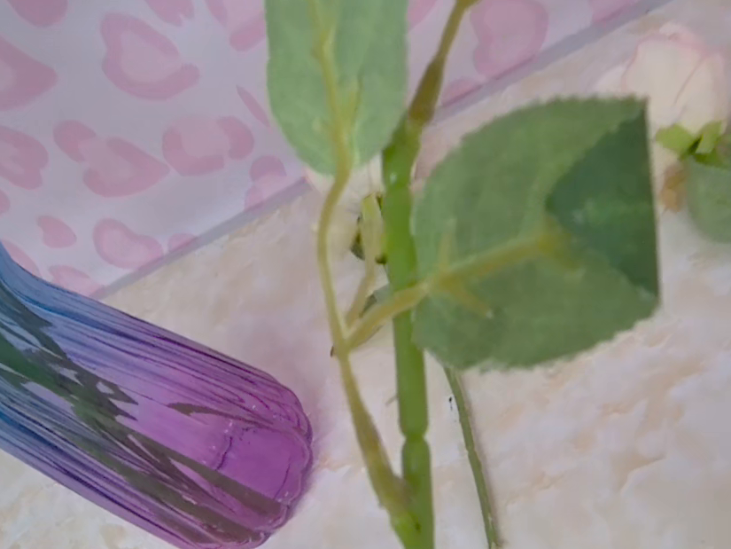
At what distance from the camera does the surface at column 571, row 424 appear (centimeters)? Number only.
28.2

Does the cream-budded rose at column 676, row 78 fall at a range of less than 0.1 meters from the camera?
no

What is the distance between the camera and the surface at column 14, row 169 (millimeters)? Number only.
525

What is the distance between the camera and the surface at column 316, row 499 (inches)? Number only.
13.3

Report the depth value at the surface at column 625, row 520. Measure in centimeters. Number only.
24.6

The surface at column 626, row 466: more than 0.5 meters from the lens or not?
no

